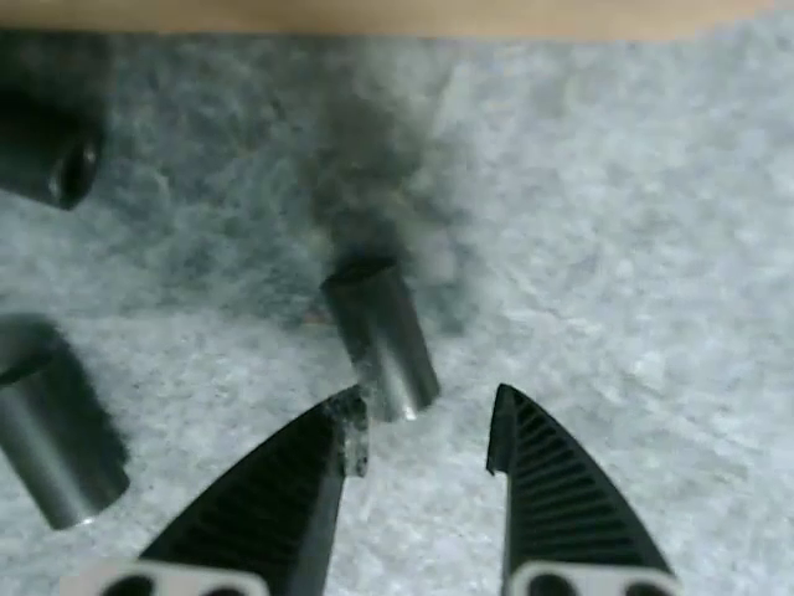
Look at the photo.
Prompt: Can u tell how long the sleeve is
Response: 38 millimetres

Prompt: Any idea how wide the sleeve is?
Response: 17 millimetres

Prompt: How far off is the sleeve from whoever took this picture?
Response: 122 millimetres

